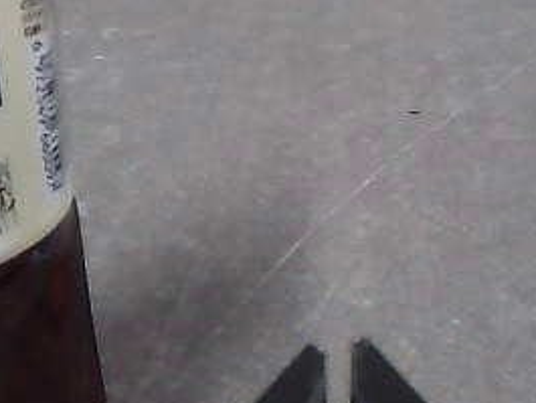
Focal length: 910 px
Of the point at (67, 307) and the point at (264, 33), the point at (264, 33) is lower.
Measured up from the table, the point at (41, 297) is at 8 cm.
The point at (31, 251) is 10 cm above the table.
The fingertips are 13 cm off the table.
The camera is 22 cm above the table.
